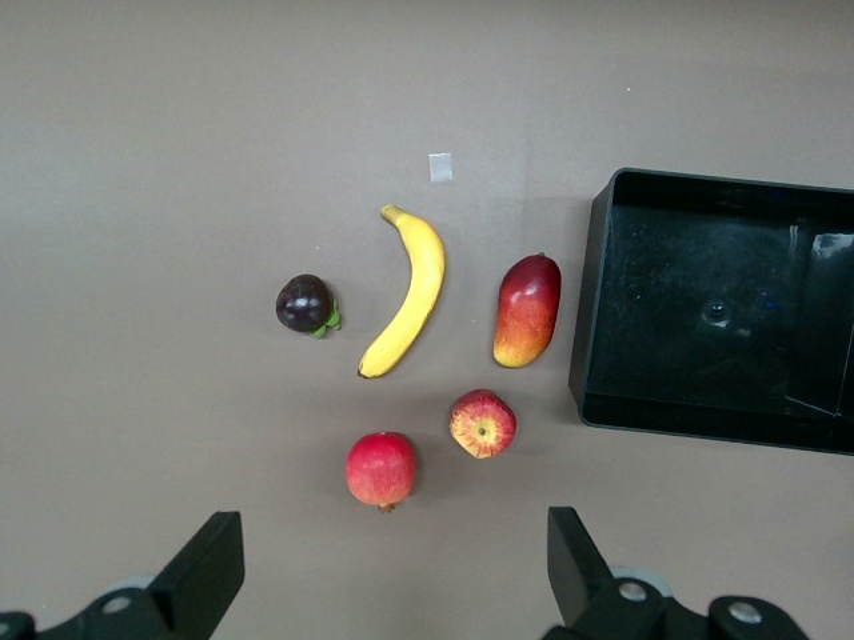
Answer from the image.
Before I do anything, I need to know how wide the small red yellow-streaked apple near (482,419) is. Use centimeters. Around 7.0 cm, I'd say.
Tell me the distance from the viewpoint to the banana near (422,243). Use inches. I'd say 21.4 in.
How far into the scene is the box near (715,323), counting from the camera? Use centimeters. The depth is 56.7 cm.
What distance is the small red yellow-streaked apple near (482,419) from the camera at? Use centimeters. 53.2 cm, roughly.
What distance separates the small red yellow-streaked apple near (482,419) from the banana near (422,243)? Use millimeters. Looks like 193 mm.
